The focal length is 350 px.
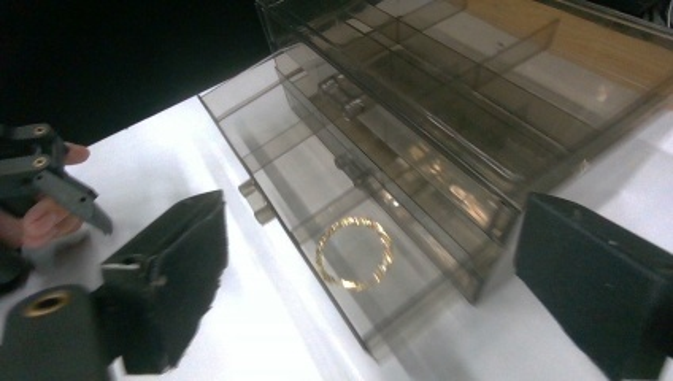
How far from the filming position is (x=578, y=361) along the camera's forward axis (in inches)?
7.10

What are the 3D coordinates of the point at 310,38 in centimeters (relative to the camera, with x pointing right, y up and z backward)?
(-1.6, 9.5, -21.6)

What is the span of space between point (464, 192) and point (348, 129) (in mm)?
102

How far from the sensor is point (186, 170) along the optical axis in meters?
0.309

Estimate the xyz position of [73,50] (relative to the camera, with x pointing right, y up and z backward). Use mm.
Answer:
(-290, 155, -379)

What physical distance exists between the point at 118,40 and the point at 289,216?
0.318 m

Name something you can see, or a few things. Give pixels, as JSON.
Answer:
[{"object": "gold bracelet", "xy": [354, 253]}]

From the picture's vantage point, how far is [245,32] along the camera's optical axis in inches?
18.24

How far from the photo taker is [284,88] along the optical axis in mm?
307

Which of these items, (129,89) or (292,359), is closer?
(292,359)

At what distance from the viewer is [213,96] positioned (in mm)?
291

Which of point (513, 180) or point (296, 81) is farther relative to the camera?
point (296, 81)

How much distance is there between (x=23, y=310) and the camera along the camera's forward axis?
54mm

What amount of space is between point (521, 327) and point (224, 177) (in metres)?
0.242

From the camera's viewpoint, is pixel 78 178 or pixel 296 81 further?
pixel 78 178

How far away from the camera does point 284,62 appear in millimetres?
271

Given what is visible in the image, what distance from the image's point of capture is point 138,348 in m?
0.063

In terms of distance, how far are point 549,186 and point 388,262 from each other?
12.1 cm
